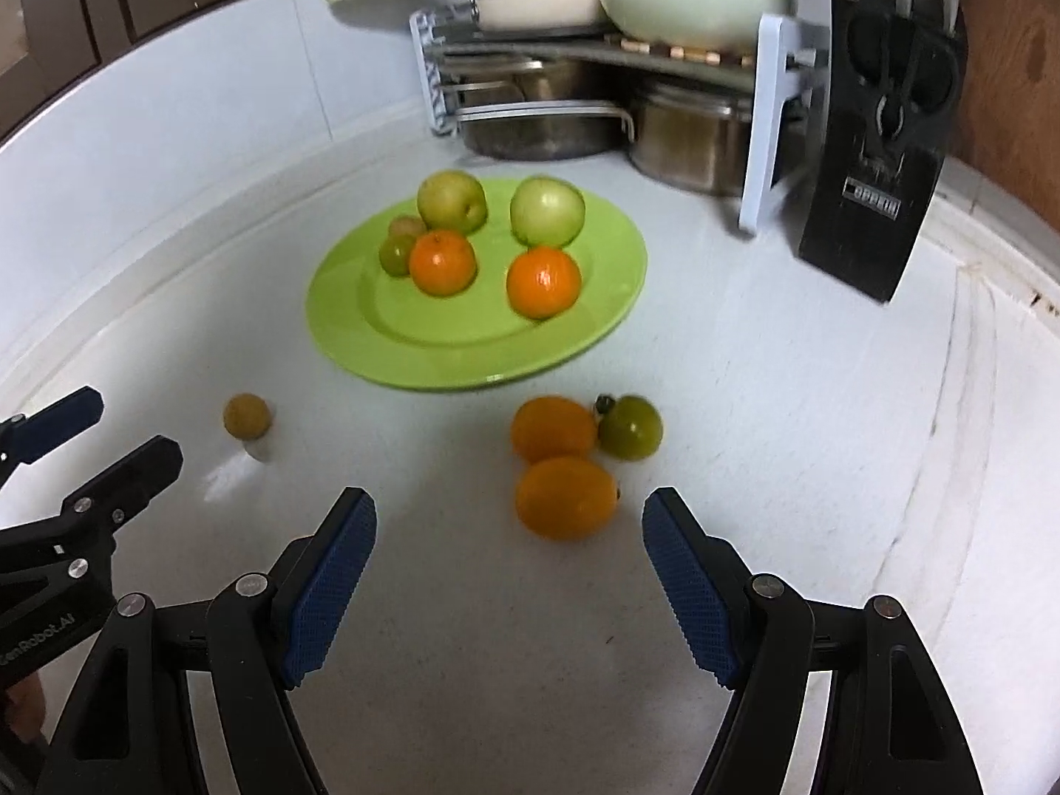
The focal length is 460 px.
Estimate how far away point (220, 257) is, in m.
0.389
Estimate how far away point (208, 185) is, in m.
0.377
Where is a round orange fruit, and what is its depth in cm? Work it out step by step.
Location: (541, 278)
Edge pixels: (508, 299), (577, 265)
Size in the image = sqrt((577 - 508)^2 + (299 - 265)^2) = 77 px
Actual size ≈ 4.1 cm
Depth = focal length * actual size / size in the image = 460 * 4.1 / 77 = 24.5 cm
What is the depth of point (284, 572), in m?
0.077
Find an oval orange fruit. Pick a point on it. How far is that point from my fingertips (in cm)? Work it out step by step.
Where the fingertips would meet: pixel (513, 494), depth ≈ 12.9 cm
Oval orange fruit: pixel (566, 499), depth ≈ 15.8 cm
Ahead = object depth - fingertip depth = 15.8 - 12.9 = 2.9 cm
Right of the fingertips ≈ 1.9 cm
Down from the fingertips ≈ 1.0 cm
Total distance = sqrt(ahead^2 + right^2 + down^2) = sqrt(2.9^2 + 1.9^2 + 1.0^2) = 3.6 cm
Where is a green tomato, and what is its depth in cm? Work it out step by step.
Location: (632, 425)
Edge pixels: (629, 395), (629, 460)
Size in the image = 460 - 395 = 65 px
Actual size ≈ 2.7 cm
Depth = focal length * actual size / size in the image = 460 * 2.7 / 65 = 19.1 cm
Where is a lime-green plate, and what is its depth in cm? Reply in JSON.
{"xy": [393, 335], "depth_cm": 25.6}
